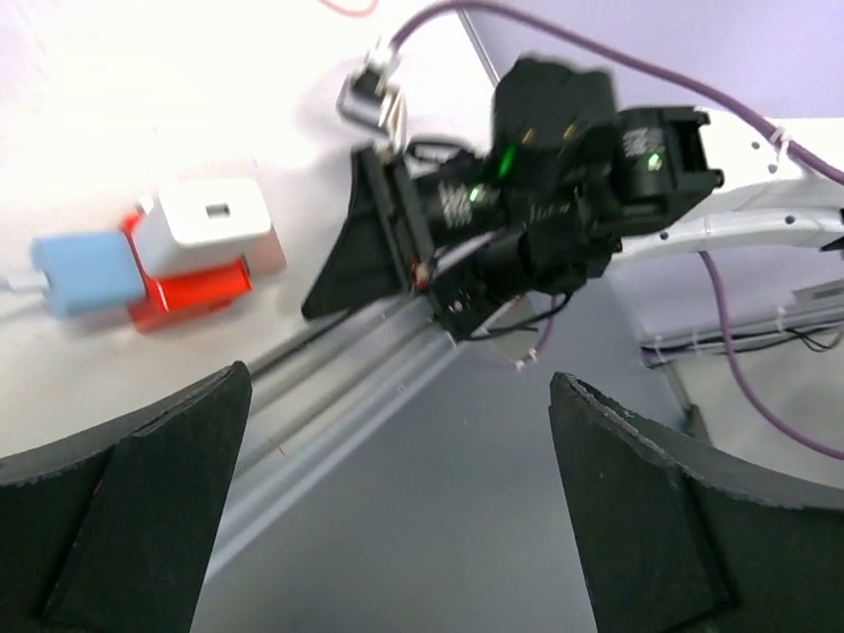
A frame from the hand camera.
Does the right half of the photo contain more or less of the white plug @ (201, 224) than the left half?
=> Less
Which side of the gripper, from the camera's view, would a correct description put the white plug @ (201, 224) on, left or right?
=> Left
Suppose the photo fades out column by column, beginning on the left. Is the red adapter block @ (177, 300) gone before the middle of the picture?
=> Yes
